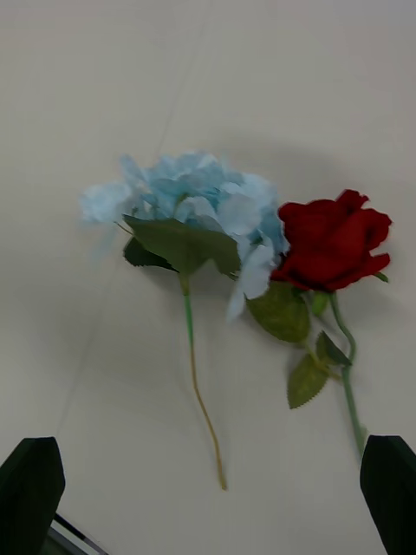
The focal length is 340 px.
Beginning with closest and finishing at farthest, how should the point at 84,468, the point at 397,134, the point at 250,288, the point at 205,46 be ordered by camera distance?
the point at 250,288, the point at 397,134, the point at 205,46, the point at 84,468

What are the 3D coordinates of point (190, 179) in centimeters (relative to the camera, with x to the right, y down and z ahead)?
(-1.0, -7.1, 24.4)

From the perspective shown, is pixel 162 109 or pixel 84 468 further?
pixel 84 468

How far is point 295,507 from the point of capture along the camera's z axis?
30.7 cm

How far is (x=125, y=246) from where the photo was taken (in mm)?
335

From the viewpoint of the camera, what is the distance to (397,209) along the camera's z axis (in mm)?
272

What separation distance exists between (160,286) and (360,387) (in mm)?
203

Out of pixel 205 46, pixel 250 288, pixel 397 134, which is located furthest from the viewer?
pixel 205 46

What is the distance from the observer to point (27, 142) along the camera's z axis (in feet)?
1.297

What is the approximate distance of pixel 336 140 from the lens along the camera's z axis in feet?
0.936

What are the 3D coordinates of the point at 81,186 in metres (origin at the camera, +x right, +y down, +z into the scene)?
(-0.133, -0.101, 0.372)

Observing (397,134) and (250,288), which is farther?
(397,134)

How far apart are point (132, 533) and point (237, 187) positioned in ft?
1.241

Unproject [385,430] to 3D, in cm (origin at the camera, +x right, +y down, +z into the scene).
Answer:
(15.1, 12.6, 28.1)

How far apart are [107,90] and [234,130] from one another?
15.1cm

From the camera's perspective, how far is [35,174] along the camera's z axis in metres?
0.393

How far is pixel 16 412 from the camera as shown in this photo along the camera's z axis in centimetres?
41.6

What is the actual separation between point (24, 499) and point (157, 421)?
0.287 metres

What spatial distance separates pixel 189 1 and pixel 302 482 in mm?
463

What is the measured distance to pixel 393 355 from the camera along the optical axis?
277 millimetres

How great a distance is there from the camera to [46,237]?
39.0cm

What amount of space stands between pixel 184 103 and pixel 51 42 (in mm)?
187

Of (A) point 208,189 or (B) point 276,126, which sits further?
(B) point 276,126
